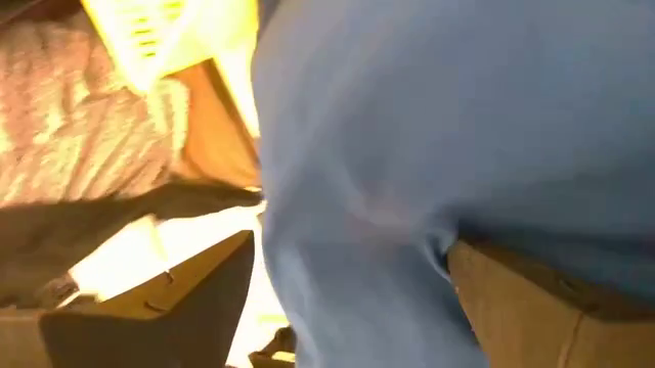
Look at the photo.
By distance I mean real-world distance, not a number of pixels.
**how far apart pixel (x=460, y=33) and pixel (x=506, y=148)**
About 3.1 centimeters

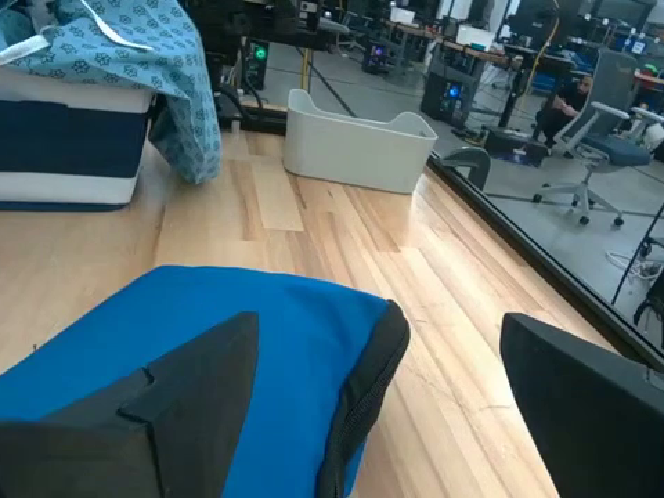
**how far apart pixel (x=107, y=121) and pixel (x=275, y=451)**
About 31.7 centimeters

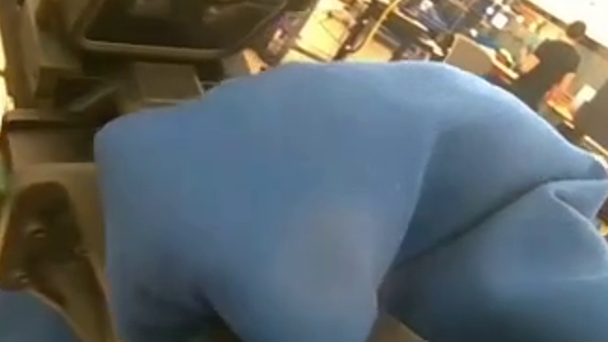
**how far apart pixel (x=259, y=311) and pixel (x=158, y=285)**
About 1.9 centimeters

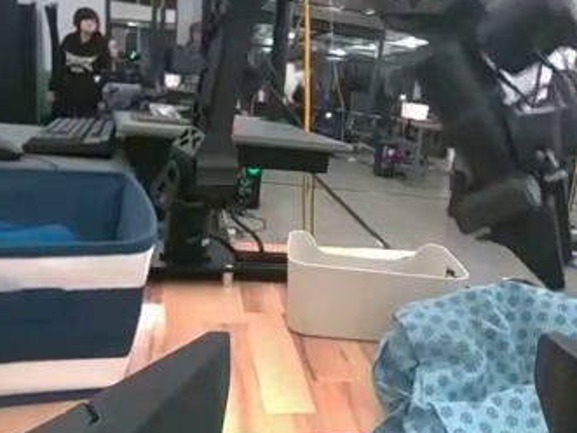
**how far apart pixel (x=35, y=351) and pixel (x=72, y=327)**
About 3.1 centimeters

